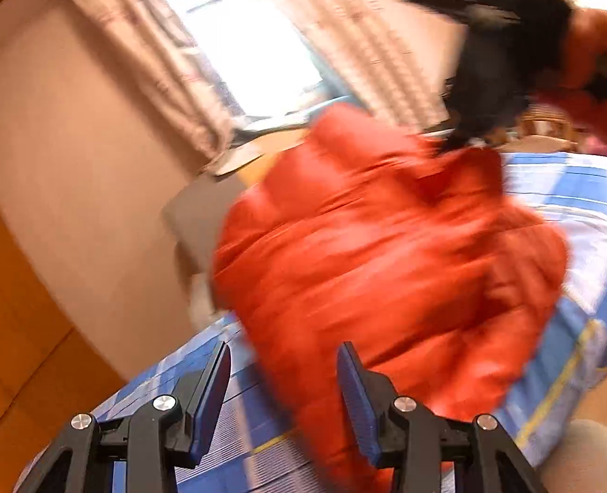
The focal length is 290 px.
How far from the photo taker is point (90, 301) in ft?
4.233

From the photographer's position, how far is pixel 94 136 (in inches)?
45.37

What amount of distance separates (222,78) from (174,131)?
0.374 meters

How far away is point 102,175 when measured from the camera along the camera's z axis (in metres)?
1.214

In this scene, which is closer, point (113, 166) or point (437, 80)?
point (113, 166)

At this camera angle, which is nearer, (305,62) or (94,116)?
(94,116)

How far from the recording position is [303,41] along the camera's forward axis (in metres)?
1.276

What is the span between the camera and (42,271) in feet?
3.787

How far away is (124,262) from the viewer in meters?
1.332

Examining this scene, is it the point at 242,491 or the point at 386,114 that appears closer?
the point at 242,491

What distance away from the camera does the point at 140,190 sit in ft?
4.272

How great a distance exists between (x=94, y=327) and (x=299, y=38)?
79.10 inches

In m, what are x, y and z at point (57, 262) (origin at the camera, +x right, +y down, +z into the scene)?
(-1.382, 0.046, 1.189)

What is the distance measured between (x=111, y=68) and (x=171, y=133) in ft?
1.903

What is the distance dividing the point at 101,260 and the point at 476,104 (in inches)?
65.48

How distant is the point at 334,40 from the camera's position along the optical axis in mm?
1261

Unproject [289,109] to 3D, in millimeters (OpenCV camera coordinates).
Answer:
(-64, -789, 1521)
